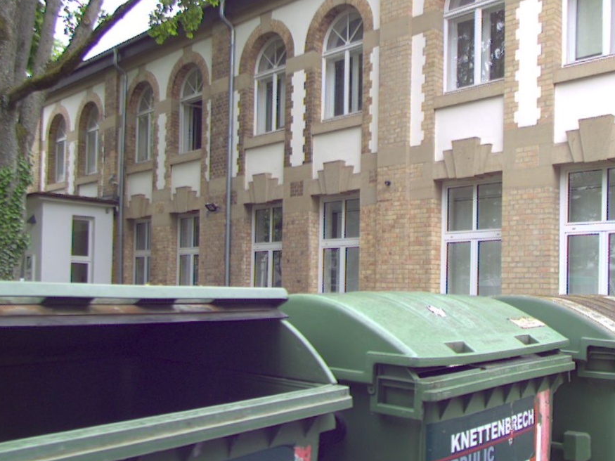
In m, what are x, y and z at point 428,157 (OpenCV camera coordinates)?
(2.01, -1.17, 11.69)

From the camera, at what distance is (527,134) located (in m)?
10.4

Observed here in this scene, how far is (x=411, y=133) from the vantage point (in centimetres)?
1198

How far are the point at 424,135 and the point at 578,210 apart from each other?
2.76 meters

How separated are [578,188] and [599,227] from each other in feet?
3.16

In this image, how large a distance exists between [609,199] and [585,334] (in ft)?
23.7

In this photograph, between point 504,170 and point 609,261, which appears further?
point 504,170

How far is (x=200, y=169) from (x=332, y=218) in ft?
12.7

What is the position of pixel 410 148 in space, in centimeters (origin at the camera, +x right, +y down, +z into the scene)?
(176, -133, 1194)

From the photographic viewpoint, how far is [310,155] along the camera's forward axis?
45.2 ft

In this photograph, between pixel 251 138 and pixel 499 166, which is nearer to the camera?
pixel 499 166

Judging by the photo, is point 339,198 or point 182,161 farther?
point 182,161

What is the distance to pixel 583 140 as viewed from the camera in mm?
9757

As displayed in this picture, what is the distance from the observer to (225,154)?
1553cm

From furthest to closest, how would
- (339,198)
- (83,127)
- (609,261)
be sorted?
(83,127) > (339,198) > (609,261)

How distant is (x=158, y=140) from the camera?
1775 centimetres

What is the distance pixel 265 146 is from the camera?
14.9 metres

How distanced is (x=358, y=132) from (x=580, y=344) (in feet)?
33.0

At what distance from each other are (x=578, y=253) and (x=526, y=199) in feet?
3.76

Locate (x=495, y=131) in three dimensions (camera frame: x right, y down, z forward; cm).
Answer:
(290, -146, 1087)

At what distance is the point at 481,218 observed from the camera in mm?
11730

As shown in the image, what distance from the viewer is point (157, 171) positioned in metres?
17.7

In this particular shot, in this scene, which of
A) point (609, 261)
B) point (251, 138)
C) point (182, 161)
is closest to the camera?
point (609, 261)
